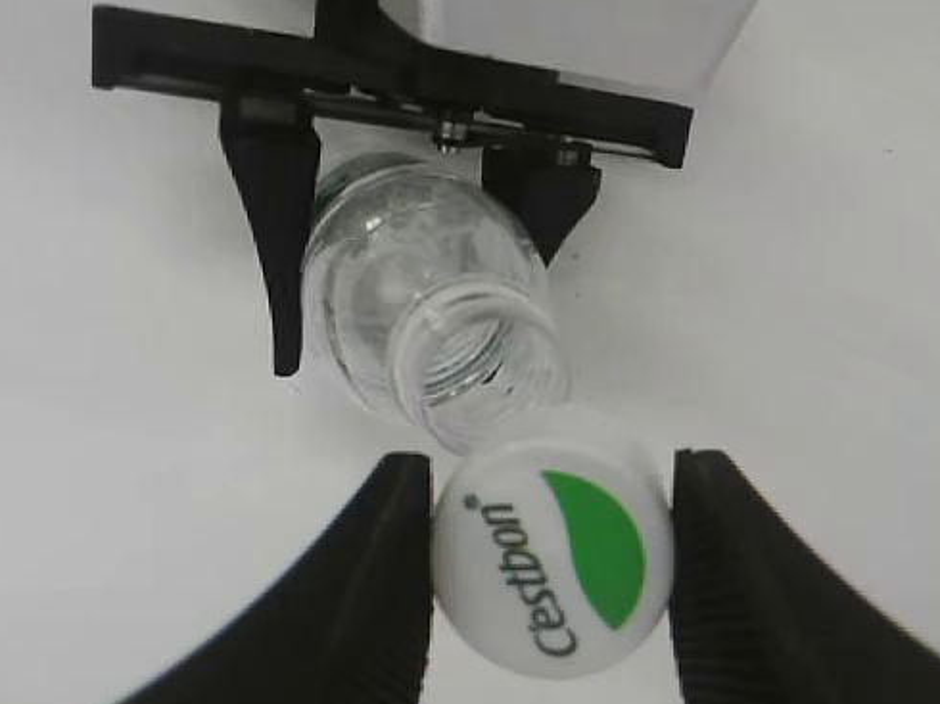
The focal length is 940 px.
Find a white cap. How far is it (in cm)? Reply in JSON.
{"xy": [553, 545], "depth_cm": 11.0}
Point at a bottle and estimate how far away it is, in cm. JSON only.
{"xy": [430, 321], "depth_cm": 18.0}
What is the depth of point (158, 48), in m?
0.23
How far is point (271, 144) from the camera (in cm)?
23.7
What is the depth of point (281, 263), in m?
0.25
